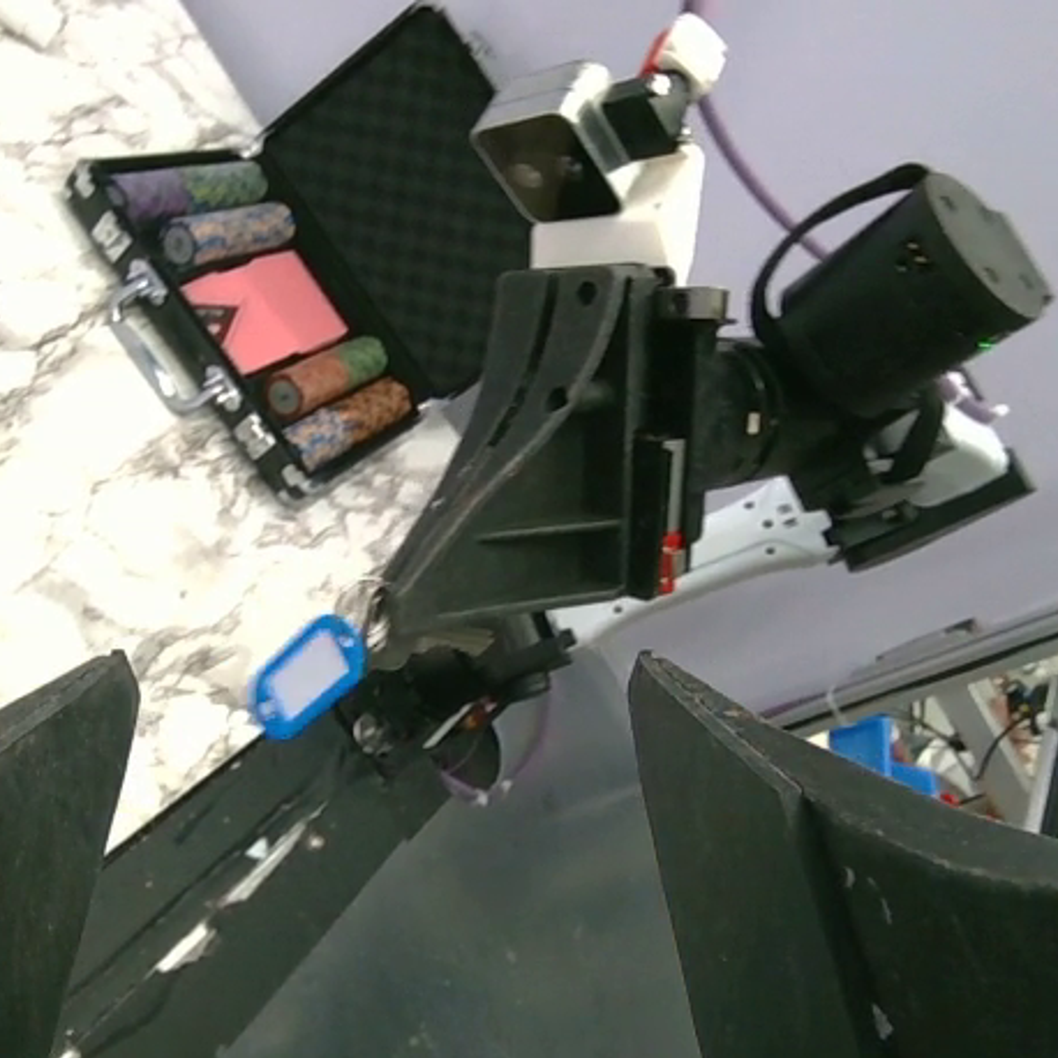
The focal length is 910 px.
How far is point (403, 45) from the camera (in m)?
0.794
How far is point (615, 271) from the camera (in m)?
0.259
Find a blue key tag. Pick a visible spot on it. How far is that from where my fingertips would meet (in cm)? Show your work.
Where the fingertips would meet: at (380, 679), depth ≈ 14.9 cm
Blue key tag: at (324, 659), depth ≈ 25.3 cm
Forward = object depth − fingertip depth = 25.3 − 14.9 = 10.4 cm
Right of the fingertips ≈ -2.0 cm
Down from the fingertips ≈ 0.7 cm
Distance = √(forward² + right² + down²) = √(10.4² + (-2.0)² + 0.7²) = 10.6 cm
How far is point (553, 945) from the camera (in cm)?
72.0
